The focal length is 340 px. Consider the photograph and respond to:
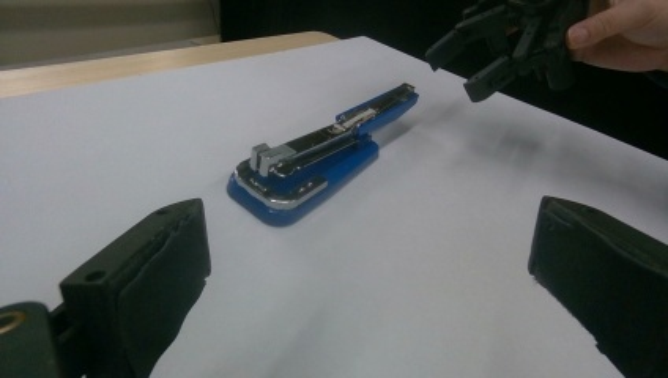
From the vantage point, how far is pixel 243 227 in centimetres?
21.4

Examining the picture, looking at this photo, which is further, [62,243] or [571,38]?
[571,38]

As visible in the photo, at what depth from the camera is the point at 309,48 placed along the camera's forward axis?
0.493m

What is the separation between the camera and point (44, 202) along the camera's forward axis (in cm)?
19.7

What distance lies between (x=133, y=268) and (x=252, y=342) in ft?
0.375

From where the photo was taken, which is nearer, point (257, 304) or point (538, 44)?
point (257, 304)

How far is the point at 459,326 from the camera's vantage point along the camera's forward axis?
0.190 m

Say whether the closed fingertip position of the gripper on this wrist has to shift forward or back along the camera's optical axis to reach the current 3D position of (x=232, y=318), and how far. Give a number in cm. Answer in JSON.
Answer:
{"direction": "forward", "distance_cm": 5.4}

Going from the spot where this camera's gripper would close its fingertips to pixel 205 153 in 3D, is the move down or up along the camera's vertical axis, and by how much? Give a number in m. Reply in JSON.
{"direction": "up", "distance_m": 0.035}

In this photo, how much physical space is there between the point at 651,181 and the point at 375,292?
0.400 metres

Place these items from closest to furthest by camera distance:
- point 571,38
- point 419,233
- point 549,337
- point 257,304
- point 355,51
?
point 257,304, point 549,337, point 419,233, point 571,38, point 355,51

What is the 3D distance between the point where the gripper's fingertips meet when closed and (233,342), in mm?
97

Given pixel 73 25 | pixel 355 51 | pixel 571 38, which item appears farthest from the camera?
pixel 73 25

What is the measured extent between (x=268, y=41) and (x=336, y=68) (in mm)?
144

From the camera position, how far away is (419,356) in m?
0.172

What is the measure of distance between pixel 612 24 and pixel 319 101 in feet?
0.835

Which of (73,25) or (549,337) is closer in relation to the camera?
(549,337)

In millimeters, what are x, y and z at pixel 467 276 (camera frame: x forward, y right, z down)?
(221, 86, 56)

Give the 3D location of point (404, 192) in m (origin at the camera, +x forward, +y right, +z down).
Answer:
(0.275, 0.056, 0.003)

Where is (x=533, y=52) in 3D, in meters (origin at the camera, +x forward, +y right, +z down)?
(0.274, 0.161, -0.110)

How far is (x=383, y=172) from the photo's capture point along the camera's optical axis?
0.959 feet

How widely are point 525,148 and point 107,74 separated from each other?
453mm

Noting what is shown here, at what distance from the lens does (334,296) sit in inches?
7.45

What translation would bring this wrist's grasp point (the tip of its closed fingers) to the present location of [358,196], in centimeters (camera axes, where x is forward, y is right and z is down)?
(14.7, 0.9, -0.2)

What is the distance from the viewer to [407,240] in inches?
9.23

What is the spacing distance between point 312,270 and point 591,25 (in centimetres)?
27.8

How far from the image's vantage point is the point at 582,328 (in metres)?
0.206
